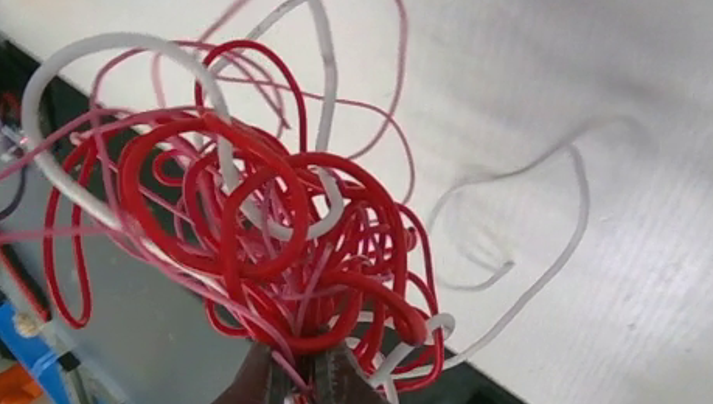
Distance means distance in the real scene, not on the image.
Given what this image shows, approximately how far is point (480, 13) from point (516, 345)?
0.502 ft

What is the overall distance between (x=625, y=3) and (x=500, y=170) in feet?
0.26

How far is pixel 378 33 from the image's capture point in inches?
11.21

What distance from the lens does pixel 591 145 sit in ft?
0.80

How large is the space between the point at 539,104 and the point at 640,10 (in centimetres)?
4.8

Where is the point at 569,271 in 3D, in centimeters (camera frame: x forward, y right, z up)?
(27.5, 8.5, -2.8)

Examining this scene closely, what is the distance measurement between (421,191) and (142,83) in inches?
8.81

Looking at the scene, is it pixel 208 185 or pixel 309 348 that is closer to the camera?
pixel 309 348

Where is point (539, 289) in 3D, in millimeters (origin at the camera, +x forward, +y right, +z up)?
(290, 77, -38)

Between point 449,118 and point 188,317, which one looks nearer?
point 449,118

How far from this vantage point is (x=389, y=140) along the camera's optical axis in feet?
1.01

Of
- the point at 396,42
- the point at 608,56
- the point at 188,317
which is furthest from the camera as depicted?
the point at 188,317

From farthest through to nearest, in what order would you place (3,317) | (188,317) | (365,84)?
(3,317) > (188,317) > (365,84)

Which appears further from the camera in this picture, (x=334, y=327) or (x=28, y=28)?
(x=28, y=28)

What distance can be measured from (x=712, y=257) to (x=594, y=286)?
47mm

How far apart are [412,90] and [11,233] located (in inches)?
27.25

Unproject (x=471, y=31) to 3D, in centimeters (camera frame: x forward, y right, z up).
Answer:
(25.6, 4.1, 6.2)

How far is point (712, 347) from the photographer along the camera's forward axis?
249mm

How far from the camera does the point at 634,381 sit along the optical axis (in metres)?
0.28

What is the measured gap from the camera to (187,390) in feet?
2.14

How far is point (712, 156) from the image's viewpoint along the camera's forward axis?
0.22 m

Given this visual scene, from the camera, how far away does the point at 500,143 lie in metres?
0.27

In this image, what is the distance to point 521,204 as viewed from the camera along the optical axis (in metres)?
0.28
